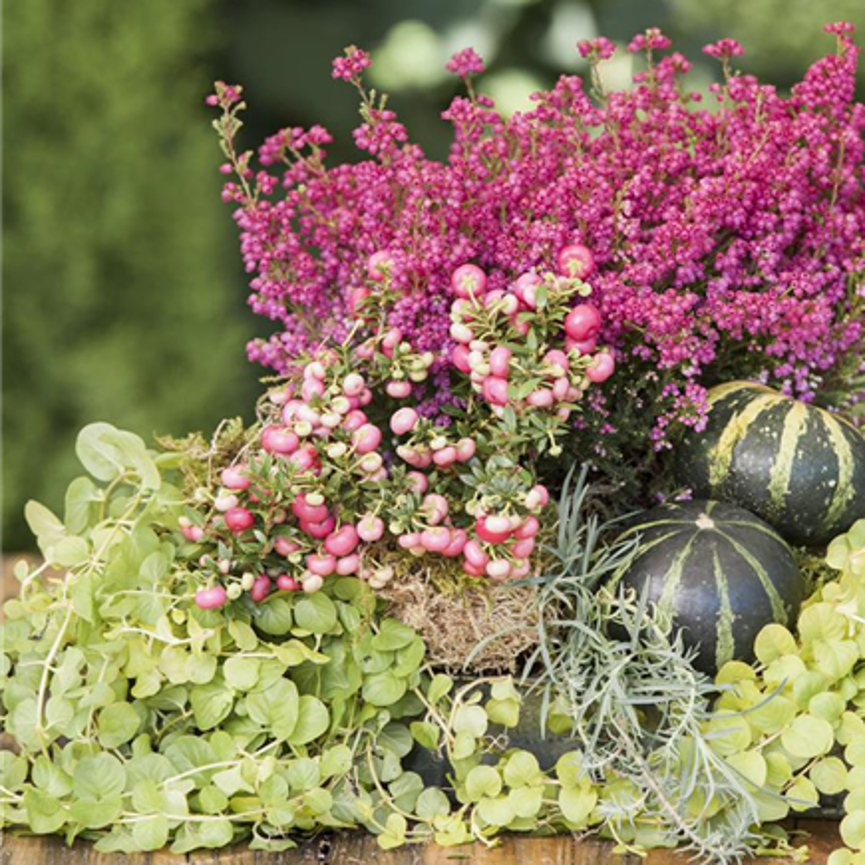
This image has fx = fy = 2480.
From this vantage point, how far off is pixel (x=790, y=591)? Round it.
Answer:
110 cm
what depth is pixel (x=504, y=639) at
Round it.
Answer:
112 cm
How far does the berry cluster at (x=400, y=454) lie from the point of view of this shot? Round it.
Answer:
109 cm
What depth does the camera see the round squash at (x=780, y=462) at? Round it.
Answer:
112 cm
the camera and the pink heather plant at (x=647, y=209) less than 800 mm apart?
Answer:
No
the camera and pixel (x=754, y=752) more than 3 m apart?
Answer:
No
